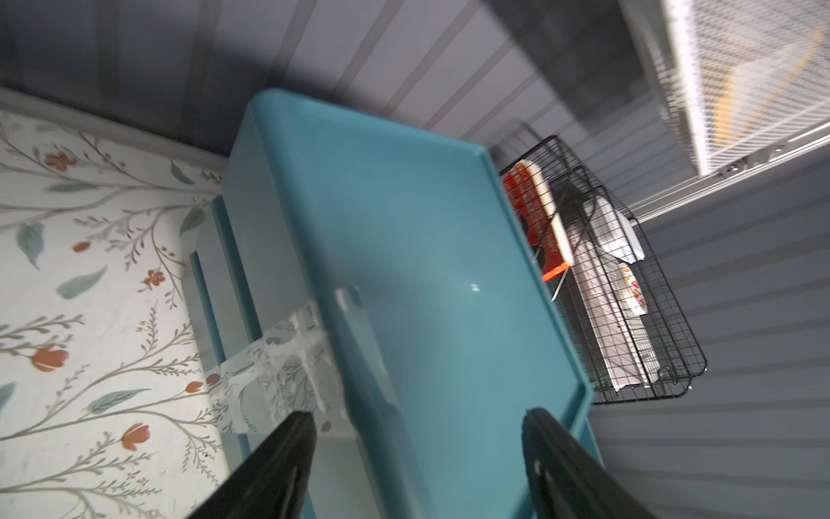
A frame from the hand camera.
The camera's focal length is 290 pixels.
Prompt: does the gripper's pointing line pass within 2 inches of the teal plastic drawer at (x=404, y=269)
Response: yes

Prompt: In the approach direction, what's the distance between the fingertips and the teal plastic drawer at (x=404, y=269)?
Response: approx. 2.2 inches

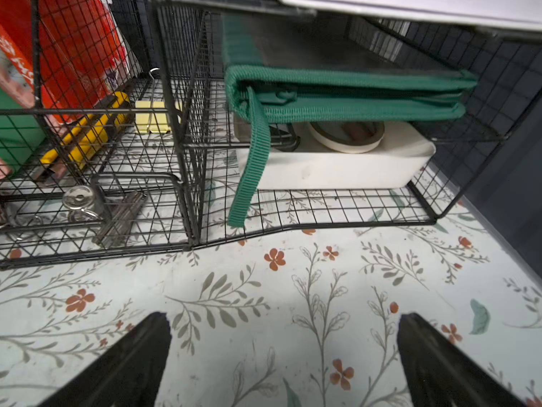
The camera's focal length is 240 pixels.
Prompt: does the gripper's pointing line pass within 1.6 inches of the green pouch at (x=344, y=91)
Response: no

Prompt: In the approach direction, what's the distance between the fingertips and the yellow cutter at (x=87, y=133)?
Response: approx. 6.6 inches

